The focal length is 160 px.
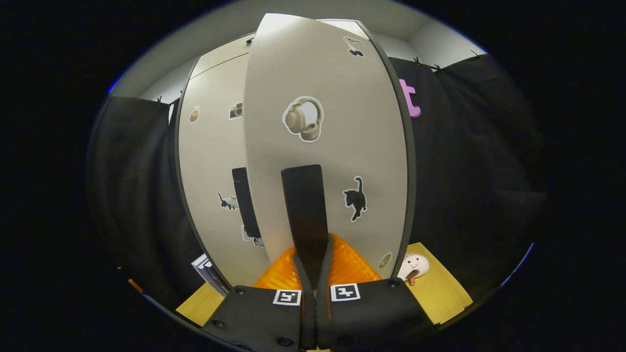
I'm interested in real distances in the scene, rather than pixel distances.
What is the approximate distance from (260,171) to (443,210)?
63.4cm

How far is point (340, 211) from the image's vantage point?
122 millimetres

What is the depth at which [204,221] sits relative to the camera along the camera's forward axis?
173 mm

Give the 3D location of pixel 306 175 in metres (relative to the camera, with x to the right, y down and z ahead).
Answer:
(-0.005, -0.003, 0.102)

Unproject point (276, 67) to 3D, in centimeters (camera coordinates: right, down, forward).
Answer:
(-2.8, -9.4, 8.6)

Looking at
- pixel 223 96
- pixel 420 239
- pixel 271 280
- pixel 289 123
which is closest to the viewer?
pixel 271 280

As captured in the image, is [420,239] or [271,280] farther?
[420,239]

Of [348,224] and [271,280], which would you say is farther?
[348,224]

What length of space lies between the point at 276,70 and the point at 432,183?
0.55 metres

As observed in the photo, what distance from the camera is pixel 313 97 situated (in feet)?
0.33

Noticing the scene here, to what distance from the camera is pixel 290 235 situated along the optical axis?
0.340 ft

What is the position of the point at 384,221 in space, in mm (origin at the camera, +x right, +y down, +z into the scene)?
(73, 49, 145)

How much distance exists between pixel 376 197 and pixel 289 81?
0.13 meters

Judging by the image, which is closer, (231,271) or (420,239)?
(231,271)

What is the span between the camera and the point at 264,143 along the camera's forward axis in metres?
0.09

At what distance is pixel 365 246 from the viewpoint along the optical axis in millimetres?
140

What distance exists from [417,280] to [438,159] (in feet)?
1.41

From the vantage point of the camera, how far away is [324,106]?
0.344 ft

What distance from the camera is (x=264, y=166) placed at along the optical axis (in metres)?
0.10

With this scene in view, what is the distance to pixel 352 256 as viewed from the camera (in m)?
0.09

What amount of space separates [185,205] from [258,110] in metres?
0.20

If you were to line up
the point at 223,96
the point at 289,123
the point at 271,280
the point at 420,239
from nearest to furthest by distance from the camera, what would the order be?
1. the point at 271,280
2. the point at 289,123
3. the point at 223,96
4. the point at 420,239

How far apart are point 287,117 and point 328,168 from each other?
0.165ft
